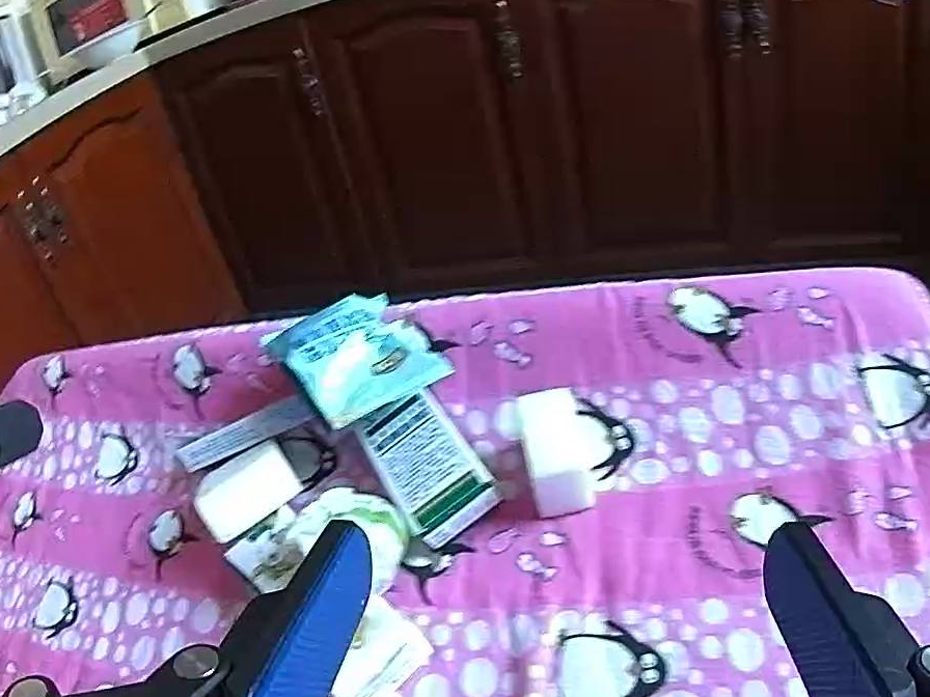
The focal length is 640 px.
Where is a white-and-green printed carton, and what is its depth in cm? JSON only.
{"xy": [428, 461], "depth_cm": 35.1}
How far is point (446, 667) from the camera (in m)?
0.285
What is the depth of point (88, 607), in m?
0.328
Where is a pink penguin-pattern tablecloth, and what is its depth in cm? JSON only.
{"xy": [760, 418], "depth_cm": 36.2}
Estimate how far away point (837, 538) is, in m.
0.301
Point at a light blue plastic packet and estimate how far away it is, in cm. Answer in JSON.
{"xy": [355, 357], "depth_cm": 35.9}
